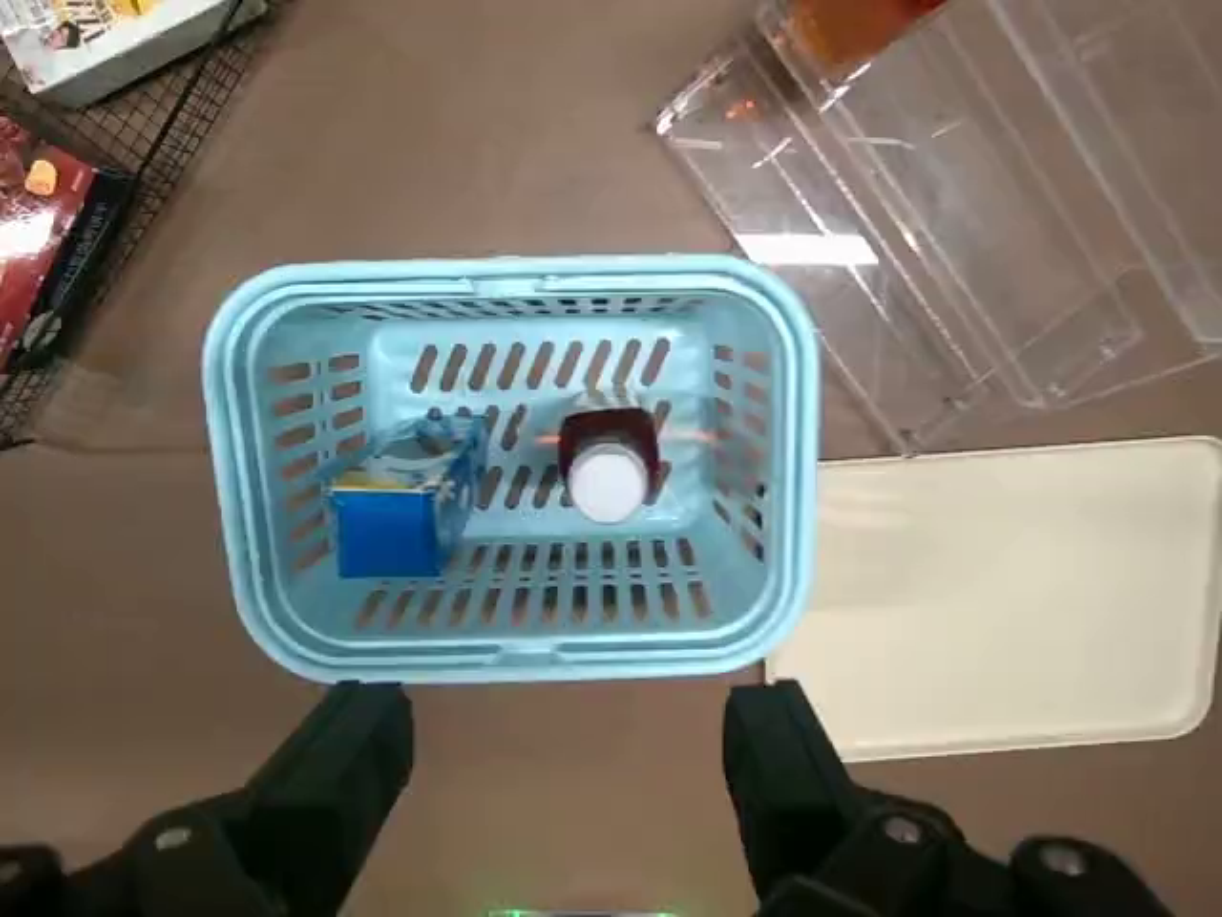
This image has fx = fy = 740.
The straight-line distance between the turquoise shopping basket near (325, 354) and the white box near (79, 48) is 246 millimetres.
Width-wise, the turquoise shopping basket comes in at 319 millimetres.
